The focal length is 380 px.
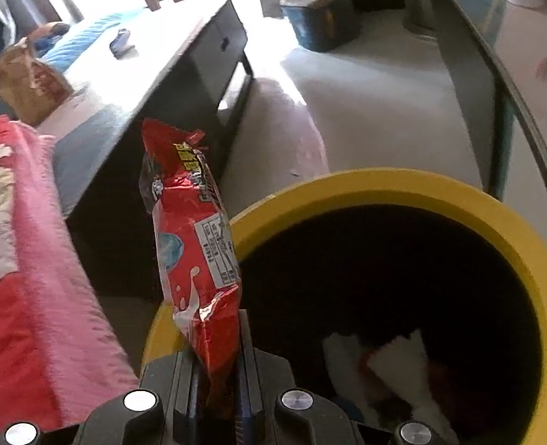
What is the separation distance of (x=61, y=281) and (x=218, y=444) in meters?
0.21

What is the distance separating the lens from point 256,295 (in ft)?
0.99

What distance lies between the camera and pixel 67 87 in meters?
1.02

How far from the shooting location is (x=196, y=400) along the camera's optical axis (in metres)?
0.08

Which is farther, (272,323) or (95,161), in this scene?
(95,161)

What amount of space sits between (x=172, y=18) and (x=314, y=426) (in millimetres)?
1480

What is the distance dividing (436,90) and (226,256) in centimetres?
131.0

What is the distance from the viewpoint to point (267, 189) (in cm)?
110.0

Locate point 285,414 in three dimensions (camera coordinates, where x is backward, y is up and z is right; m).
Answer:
(-0.074, -0.041, 0.004)

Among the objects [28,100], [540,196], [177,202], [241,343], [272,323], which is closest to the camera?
[241,343]

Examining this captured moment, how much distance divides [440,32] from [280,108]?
64.7cm

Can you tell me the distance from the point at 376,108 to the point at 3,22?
244.5 cm

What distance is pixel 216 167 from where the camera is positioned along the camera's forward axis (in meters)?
1.16

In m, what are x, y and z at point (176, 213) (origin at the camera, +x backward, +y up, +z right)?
(-0.121, 0.003, -0.031)

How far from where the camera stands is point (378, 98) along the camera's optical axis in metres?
1.24

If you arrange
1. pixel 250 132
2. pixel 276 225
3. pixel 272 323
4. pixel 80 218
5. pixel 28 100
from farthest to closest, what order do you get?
pixel 250 132, pixel 28 100, pixel 80 218, pixel 272 323, pixel 276 225

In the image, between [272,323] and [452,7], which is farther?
[452,7]

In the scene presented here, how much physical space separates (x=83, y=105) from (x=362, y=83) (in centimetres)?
96.1

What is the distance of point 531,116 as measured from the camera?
1.258ft

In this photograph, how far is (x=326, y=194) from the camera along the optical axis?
0.29 meters

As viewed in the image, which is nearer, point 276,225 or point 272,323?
point 276,225

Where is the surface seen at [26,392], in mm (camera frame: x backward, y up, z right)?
(-161, -94, -131)

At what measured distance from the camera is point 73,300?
30.6 cm
